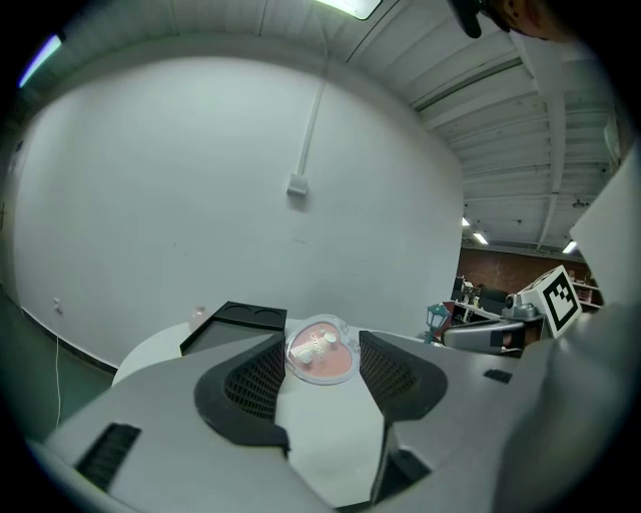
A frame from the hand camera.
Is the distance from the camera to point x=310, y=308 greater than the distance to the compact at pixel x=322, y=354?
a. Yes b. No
a
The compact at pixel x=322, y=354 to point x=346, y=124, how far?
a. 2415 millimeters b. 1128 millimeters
b
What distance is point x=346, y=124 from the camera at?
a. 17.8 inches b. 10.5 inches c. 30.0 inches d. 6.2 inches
c
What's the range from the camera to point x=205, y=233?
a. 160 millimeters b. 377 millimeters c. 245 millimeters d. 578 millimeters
d
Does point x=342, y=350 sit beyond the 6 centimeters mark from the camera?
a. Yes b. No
a
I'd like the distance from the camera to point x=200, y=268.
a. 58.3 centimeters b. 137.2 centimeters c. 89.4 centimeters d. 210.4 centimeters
a
